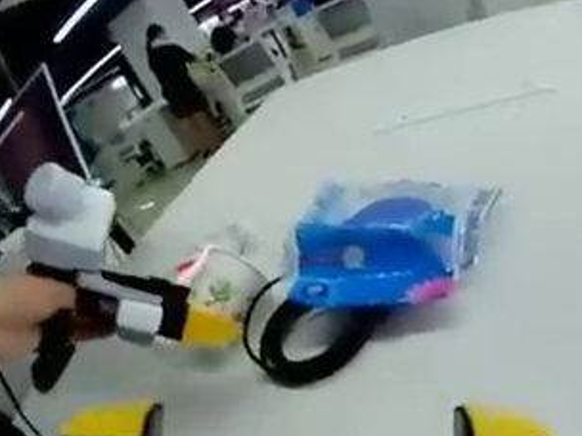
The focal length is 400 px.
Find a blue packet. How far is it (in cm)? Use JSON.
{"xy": [372, 245], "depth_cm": 32.3}
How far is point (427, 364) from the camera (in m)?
0.26
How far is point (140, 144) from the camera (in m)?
4.45
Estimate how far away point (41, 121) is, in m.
0.60
